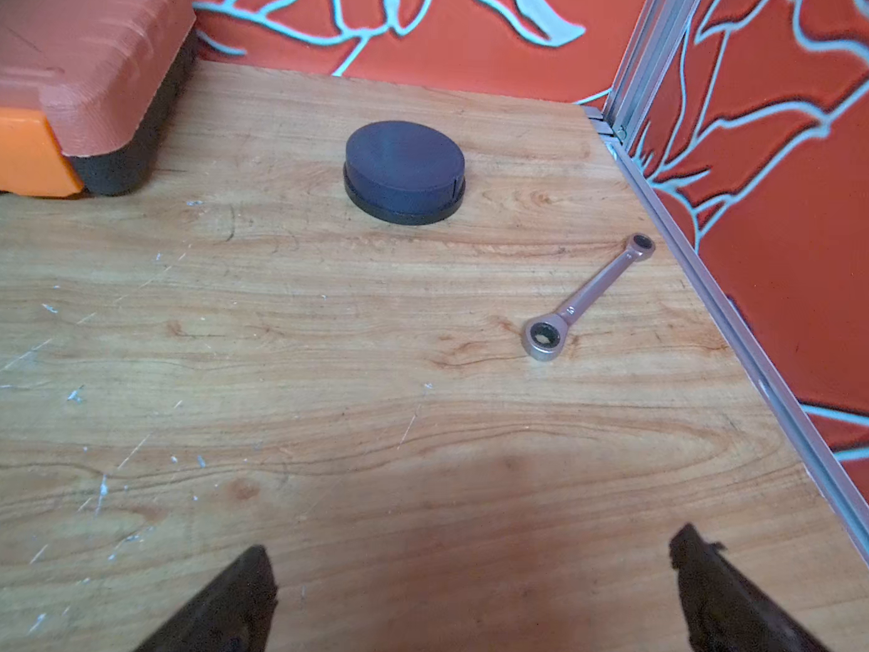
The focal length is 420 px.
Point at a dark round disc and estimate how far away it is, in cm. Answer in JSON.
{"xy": [402, 169], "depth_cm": 27.2}
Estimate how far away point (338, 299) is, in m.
0.224
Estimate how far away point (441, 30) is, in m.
0.411
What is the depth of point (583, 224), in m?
0.312
